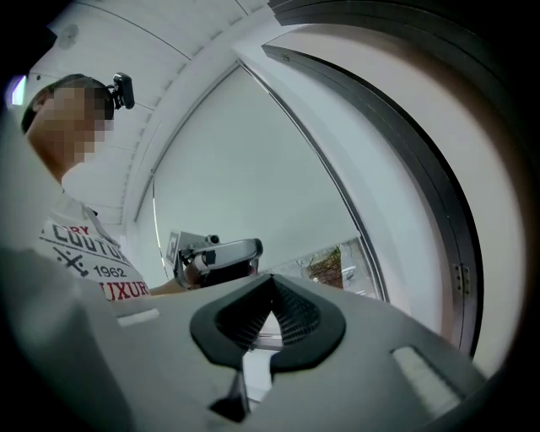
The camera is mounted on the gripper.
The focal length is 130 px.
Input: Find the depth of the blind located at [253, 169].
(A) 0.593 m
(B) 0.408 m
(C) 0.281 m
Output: A
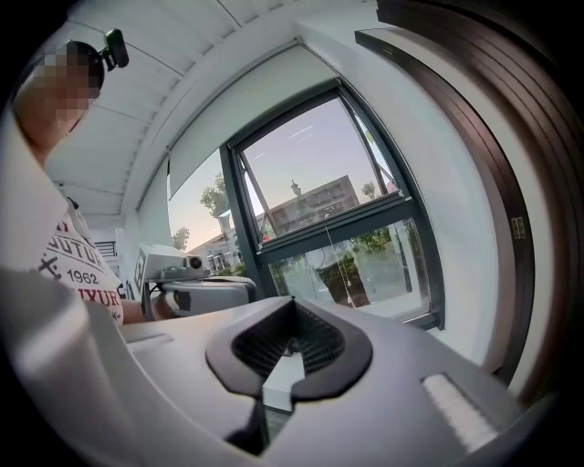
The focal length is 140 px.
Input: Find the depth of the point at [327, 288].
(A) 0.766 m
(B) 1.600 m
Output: A
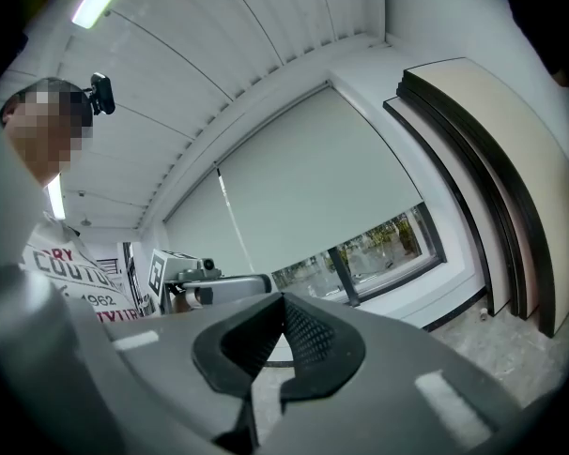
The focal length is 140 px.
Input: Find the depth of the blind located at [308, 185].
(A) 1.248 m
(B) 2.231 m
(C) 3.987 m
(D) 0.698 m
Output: A
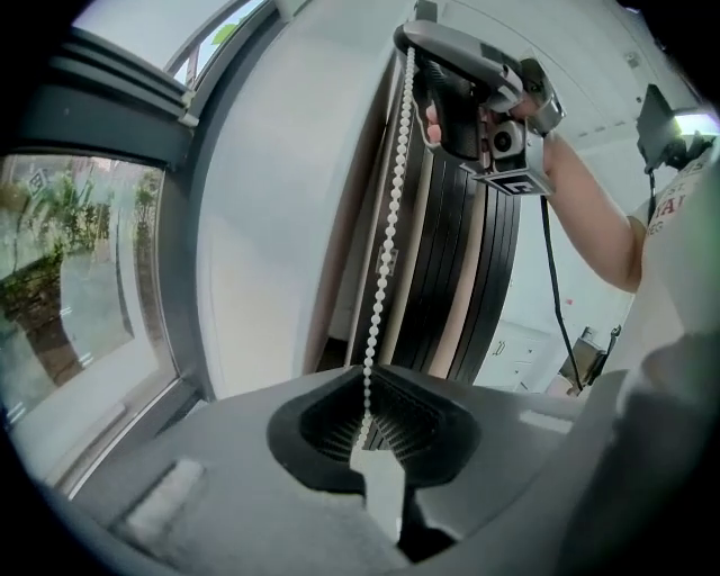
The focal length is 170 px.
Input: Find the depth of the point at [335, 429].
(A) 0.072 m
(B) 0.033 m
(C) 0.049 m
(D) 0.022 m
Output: A
